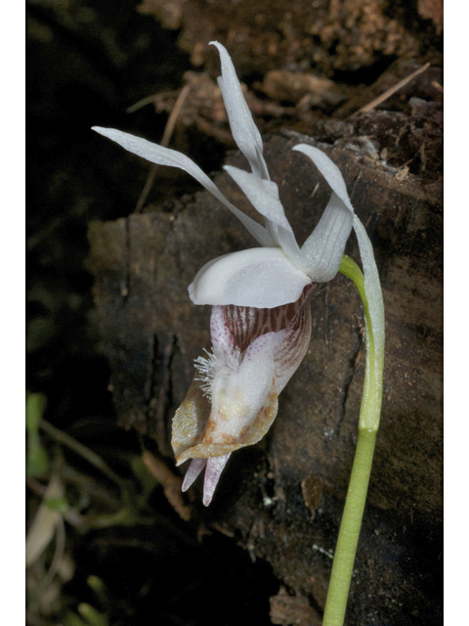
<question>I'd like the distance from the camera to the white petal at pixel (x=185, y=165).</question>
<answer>6.8 centimetres.</answer>
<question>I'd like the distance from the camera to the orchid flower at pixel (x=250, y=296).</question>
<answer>6.5 centimetres.</answer>
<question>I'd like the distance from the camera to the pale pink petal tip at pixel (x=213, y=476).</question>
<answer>7.0 centimetres.</answer>
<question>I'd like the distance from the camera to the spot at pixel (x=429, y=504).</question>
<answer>7.3 centimetres.</answer>
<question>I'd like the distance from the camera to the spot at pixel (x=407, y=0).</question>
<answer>8.4 centimetres.</answer>
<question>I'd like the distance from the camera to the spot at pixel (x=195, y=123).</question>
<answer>9.6 centimetres.</answer>
